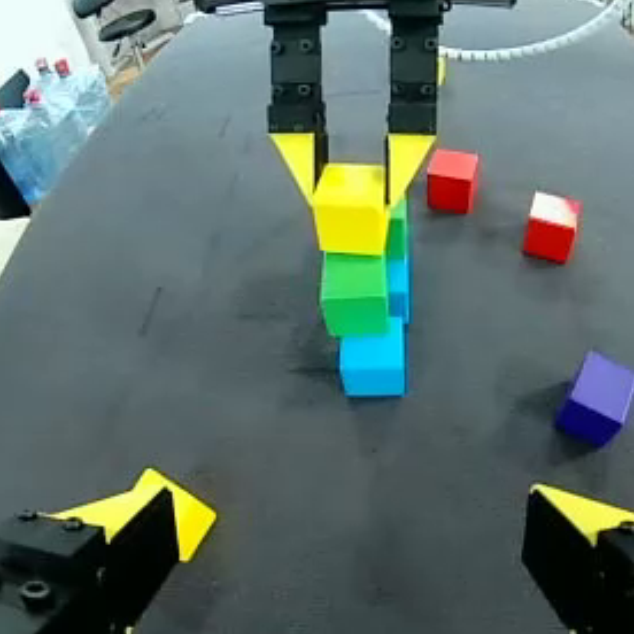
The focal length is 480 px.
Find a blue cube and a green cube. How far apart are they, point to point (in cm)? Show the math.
Blue cube: at (375, 361), depth ≈ 22.7 cm
Green cube: at (354, 281), depth ≈ 21.9 cm
Offset in the image plane ≈ 3.9 cm
Depth offset = 22.7 - 21.9 = 0.8 cm
Distance = sqrt(offset in the image plane^2 + depth offset^2) = sqrt(3.9^2 + 0.8^2) = 4.0 cm
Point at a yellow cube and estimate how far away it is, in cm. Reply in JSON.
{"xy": [350, 200], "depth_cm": 20.5}
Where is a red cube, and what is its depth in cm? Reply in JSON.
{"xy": [451, 168], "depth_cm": 30.8}
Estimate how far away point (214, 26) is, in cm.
63.9
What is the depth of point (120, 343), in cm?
29.0
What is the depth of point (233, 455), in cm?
23.8
